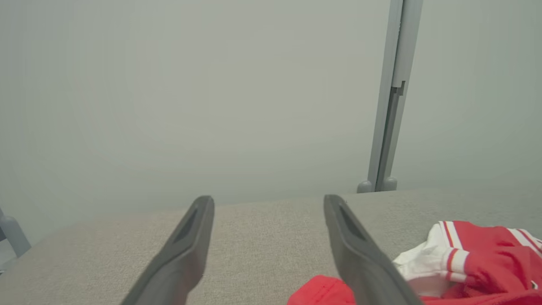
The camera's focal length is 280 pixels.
What is the depth value of point [462, 7]?
(1) 33.9 cm (2) 63.6 cm (3) 18.0 cm
(2) 63.6 cm

How far apart are point [493, 222] and the garment at [477, 301] in real space, point to point?
(1) 16.1 cm (2) 24.8 cm (3) 38.2 cm (4) 10.4 cm
(2) 24.8 cm

Report the depth value at point [431, 34].
(1) 245.5 cm (2) 476.1 cm (3) 65.2 cm (4) 126.6 cm
(3) 65.2 cm

Determine whether point [493, 222] or the garment at [477, 301] is closer to the camera.
(1) the garment at [477, 301] (2) point [493, 222]
(1) the garment at [477, 301]

Point [462, 7] to point [318, 161], how far?
(1) 11.4 cm (2) 96.9 cm (3) 47.5 cm (4) 23.3 cm
(3) 47.5 cm

How much distance separates the camera from point [30, 111]?
(1) 30.9 cm (2) 60.2 cm (3) 117.4 cm
(2) 60.2 cm

